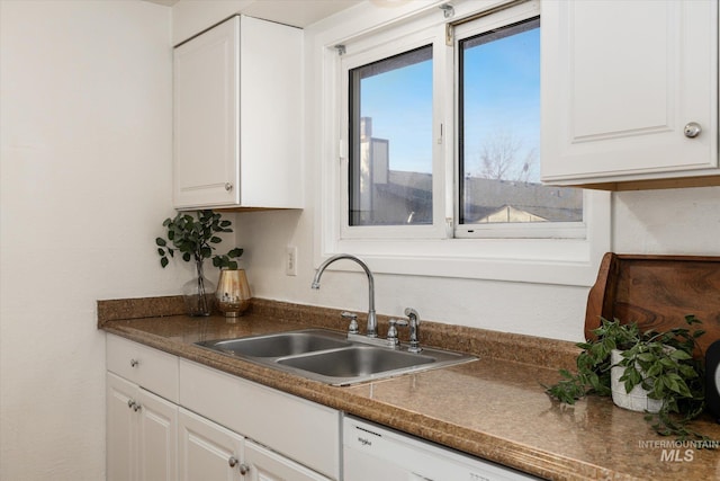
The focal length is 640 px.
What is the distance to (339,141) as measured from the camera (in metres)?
2.56

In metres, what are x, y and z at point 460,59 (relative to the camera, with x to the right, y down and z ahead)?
(0.34, -0.61, 2.13)

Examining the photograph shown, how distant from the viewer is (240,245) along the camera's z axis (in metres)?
3.07

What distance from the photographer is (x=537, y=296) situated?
1.79 metres

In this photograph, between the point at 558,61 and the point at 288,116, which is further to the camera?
the point at 288,116

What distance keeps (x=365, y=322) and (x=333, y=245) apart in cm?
42

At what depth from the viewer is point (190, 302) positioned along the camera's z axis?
286cm

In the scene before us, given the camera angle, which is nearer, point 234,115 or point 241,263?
point 234,115

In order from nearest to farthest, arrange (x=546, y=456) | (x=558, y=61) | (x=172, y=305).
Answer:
(x=546, y=456)
(x=558, y=61)
(x=172, y=305)

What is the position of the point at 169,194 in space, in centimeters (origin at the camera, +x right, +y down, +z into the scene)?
(-88, -21, 294)

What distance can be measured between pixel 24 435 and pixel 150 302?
72 centimetres

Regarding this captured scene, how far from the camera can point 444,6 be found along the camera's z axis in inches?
81.9

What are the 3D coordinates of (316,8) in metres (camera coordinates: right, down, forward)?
(-0.17, -0.88, 2.42)

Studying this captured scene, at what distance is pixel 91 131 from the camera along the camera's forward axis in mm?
2725

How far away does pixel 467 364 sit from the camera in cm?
179

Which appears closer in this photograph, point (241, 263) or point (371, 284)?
point (371, 284)

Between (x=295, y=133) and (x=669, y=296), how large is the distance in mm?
1639

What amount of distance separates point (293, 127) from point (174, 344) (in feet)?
3.30

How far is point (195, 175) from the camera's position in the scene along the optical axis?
2.75m

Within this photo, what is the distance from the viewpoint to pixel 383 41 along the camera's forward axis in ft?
7.77

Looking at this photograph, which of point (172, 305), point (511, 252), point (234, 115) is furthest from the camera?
point (172, 305)

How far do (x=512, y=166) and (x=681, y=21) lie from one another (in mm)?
849

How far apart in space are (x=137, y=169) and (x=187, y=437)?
129cm
